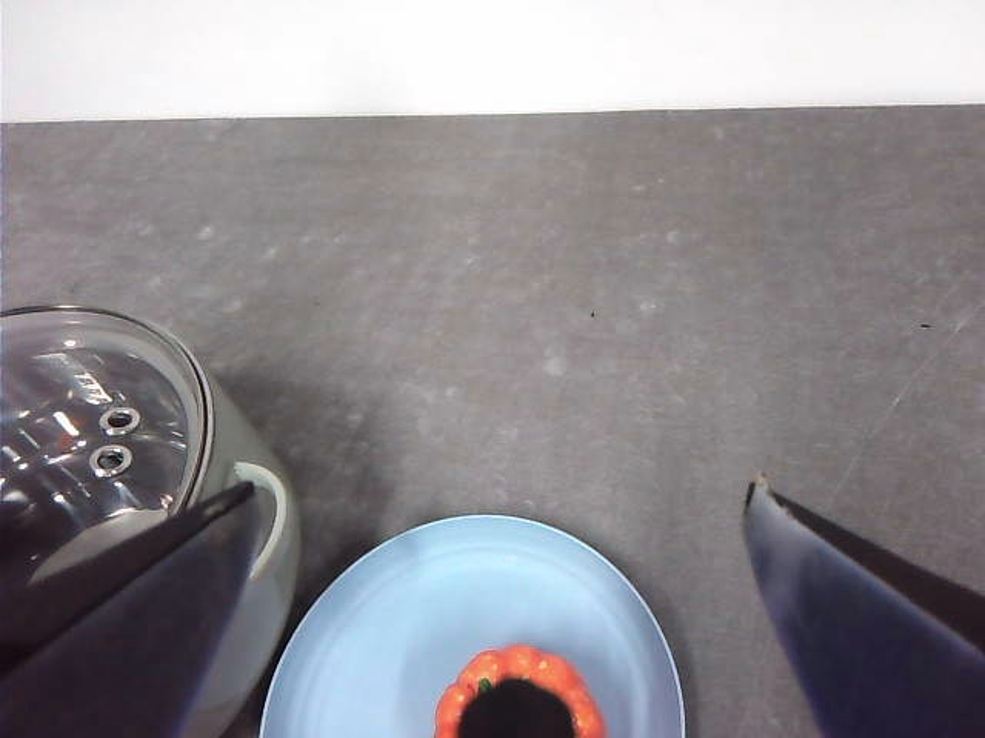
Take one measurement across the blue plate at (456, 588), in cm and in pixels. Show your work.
Actual size ≈ 18.2 cm
Opposite edges: (299, 626), (657, 626)
Size in pixels = 657 - 299 = 358 px
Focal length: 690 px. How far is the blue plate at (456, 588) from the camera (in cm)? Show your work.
Depth = focal length * actual size / size in pixels = 690 * 18.2 / 358 = 35.1 cm
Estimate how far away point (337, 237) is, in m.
0.612
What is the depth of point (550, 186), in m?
0.622
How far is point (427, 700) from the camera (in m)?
0.351
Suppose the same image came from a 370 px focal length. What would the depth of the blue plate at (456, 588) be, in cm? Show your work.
Depth = focal length * actual size / size in pixels = 370 * 18.2 / 358 = 18.8 cm
